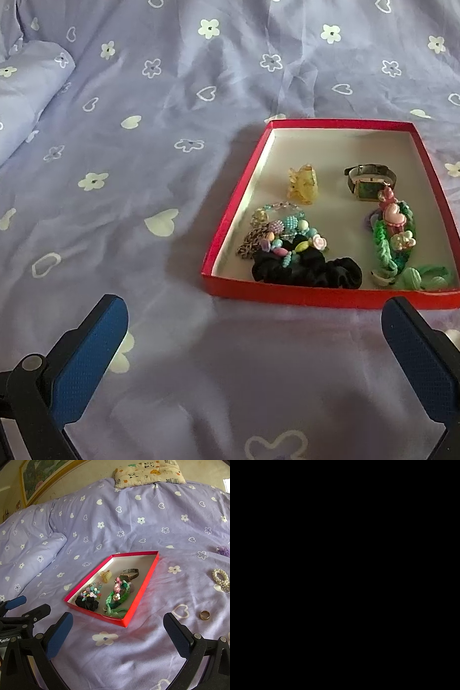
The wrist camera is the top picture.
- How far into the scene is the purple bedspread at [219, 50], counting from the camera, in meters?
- 0.508 meters
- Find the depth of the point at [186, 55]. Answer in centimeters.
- 51.7 centimeters
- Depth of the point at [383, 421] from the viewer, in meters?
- 0.131 meters
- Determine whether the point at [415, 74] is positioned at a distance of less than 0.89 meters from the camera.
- yep
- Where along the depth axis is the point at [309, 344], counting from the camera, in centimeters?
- 19.3 centimeters
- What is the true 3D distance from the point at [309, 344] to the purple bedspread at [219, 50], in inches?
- 20.9 inches
